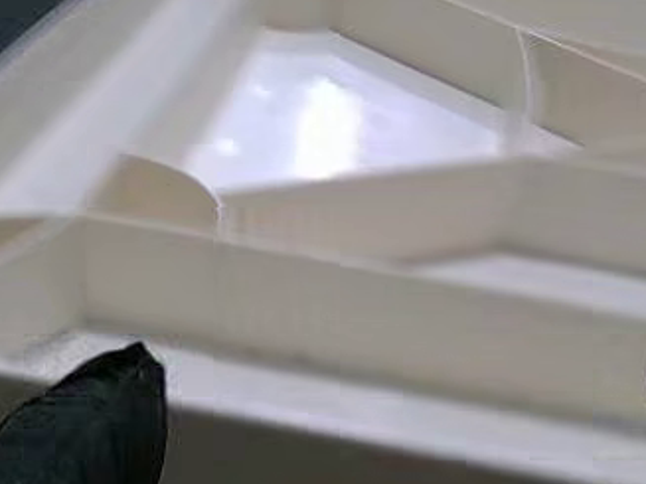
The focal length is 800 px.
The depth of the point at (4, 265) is 6.7 inches.
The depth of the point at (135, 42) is 13.3 inches.
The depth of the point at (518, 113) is 12.0 inches.
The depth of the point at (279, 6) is 14.3 inches.
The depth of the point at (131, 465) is 3.4 inches.
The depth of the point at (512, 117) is 12.1 inches.
